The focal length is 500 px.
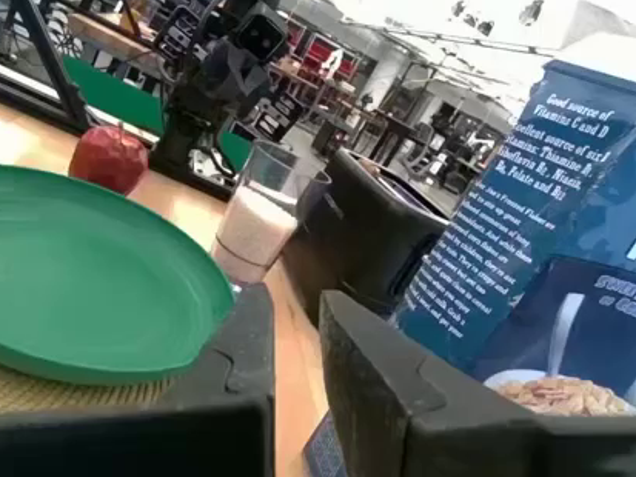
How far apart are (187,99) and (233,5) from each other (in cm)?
15.1

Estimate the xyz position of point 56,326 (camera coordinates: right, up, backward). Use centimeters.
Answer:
(-17.4, -5.9, -31.6)

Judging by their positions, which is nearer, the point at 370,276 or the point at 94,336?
the point at 94,336

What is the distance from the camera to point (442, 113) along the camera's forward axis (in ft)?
16.062

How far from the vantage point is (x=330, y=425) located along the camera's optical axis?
13.39 inches

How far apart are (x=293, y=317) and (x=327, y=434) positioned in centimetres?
19.9

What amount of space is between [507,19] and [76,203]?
16.450 feet

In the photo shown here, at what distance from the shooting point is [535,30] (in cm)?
468.0

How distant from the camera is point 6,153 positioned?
1.667 ft

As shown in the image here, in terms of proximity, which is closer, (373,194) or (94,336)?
(94,336)

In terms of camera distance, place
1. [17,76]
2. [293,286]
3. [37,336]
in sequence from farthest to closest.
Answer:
[17,76] > [293,286] > [37,336]

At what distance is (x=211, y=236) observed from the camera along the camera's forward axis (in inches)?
23.93

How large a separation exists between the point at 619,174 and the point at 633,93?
3.4 centimetres

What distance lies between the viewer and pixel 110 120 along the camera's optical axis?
2.501 ft

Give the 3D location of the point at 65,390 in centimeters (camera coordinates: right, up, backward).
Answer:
(-15.0, -9.0, -28.3)

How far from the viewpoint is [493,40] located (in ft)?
15.494

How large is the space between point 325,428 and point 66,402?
0.168 m

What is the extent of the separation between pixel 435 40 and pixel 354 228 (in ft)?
15.171

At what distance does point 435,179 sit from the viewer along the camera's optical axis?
198.56 inches

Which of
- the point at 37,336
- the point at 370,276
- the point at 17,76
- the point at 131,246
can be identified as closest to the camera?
the point at 37,336

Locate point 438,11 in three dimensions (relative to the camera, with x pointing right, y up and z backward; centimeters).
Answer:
(105.4, 202.3, -462.4)

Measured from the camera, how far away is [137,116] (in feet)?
5.831

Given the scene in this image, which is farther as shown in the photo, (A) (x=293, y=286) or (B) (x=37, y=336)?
(A) (x=293, y=286)
